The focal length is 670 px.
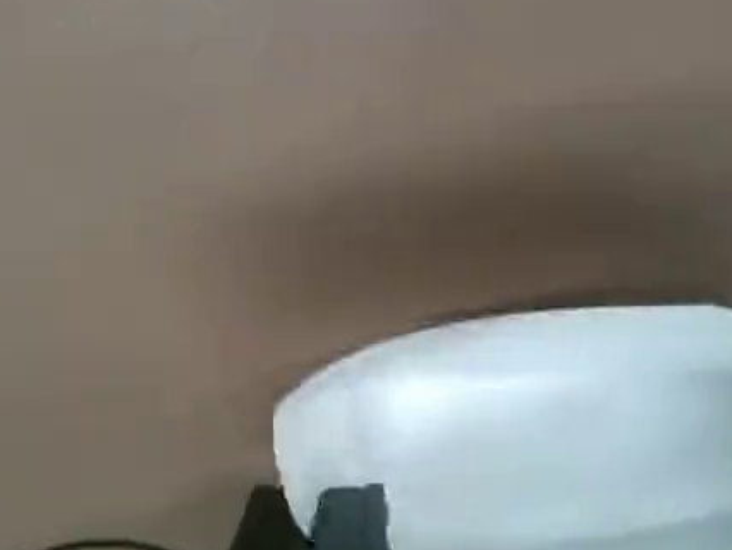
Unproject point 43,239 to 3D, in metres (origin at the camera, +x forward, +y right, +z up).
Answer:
(0.161, -0.078, 0.008)

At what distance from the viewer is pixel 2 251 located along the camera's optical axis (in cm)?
16.3

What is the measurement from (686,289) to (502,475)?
0.212 ft

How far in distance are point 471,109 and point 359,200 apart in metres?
0.031

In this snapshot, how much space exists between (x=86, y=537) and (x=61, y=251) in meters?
0.086

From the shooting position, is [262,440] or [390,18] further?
[262,440]

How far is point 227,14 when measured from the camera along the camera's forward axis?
0.467 feet

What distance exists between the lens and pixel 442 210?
0.494 ft

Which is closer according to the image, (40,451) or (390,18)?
(390,18)

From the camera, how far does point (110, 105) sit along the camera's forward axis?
0.492 feet

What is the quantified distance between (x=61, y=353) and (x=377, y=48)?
4.31 inches

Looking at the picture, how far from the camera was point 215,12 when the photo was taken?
14.2 centimetres

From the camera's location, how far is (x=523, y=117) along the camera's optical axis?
14.4 centimetres

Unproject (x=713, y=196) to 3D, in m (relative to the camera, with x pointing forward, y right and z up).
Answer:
(0.145, 0.075, 0.017)

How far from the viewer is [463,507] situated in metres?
0.173

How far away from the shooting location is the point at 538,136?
144 millimetres

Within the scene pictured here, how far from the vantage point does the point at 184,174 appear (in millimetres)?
153

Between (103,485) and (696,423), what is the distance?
15.9 centimetres

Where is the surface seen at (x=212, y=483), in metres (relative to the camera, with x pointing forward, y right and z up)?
(0.179, -0.042, -0.057)

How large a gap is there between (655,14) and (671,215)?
4.2 centimetres
